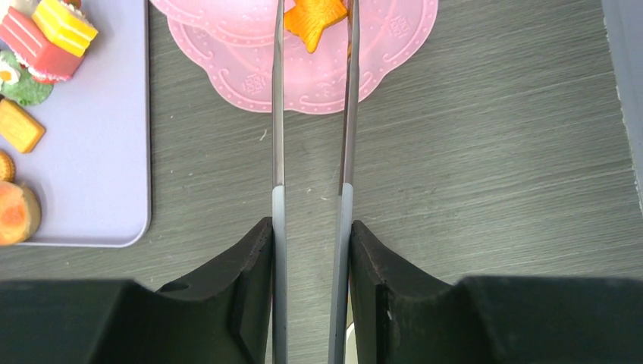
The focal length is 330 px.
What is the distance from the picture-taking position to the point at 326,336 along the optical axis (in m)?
0.33

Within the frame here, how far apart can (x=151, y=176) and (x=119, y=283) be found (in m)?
0.35

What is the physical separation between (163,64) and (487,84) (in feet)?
1.07

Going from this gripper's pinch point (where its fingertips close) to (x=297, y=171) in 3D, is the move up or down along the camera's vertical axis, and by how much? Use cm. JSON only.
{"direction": "up", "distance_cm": 3.3}

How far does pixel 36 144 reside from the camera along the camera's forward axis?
360 millimetres

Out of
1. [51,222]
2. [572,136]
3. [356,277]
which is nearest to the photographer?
[356,277]

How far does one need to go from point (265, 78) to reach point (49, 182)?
0.884 feet

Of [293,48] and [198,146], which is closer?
[293,48]

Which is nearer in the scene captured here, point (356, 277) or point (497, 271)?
point (356, 277)

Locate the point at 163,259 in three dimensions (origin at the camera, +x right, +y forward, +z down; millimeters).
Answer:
(-166, 351, 79)

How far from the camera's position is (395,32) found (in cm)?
30.5

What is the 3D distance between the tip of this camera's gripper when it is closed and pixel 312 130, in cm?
19.2

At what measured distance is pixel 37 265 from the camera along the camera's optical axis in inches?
14.55

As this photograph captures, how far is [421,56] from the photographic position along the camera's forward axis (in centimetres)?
31.2

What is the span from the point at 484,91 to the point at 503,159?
0.218ft

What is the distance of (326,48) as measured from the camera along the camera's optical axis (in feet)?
1.04

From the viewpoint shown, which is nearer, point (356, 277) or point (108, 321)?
point (108, 321)

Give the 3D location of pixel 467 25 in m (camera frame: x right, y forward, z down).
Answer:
(0.141, 0.307, -0.152)

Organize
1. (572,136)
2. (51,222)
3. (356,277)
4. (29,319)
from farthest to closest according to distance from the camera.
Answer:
(51,222) > (572,136) > (356,277) > (29,319)

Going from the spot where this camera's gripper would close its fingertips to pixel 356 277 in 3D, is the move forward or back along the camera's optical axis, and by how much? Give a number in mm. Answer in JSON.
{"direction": "back", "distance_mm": 41}

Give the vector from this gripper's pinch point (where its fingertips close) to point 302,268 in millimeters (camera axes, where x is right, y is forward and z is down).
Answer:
(-13, 185, 66)

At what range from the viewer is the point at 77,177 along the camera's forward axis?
0.36 meters

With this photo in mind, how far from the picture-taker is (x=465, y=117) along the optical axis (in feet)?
1.02

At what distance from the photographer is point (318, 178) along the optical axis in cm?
32.8

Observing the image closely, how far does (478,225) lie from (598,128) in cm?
13.8

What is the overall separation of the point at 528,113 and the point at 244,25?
0.861 feet

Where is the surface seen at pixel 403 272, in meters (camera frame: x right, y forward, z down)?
(0.022, 0.085, 0.022)
